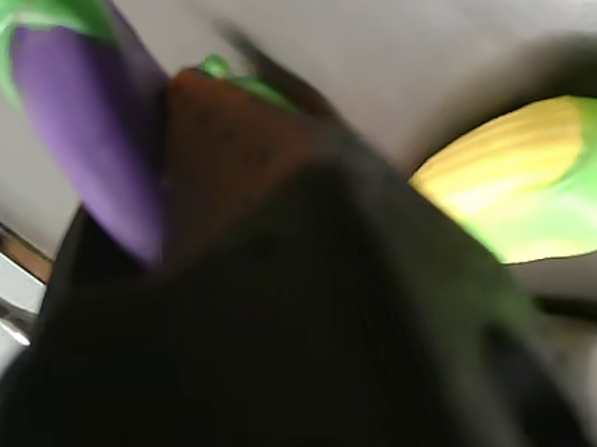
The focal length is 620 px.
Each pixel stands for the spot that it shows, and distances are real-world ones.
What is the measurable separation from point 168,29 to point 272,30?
45 millimetres

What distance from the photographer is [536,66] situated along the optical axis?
0.180 m

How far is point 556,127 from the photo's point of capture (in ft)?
0.529

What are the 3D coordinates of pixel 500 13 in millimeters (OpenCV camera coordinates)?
(63, -63, 170)

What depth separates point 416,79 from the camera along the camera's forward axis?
0.204 meters

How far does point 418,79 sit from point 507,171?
5.3 cm

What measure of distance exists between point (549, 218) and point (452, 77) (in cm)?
5.9

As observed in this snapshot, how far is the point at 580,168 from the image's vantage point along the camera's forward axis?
0.513 feet

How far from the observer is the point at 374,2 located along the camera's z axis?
18.4 cm

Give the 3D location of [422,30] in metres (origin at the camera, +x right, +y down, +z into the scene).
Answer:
(0.041, -0.061, 0.186)

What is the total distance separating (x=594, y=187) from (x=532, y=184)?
0.064 feet

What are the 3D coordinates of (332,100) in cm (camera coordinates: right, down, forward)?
(1.3, -4.6, 22.6)

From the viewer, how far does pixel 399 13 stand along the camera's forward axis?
0.184 metres

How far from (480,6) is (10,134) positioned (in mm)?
293

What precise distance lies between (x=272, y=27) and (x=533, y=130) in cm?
9.8

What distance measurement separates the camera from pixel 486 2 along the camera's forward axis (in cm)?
16.9

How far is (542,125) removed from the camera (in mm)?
164

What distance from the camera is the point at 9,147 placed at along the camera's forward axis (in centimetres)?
36.1
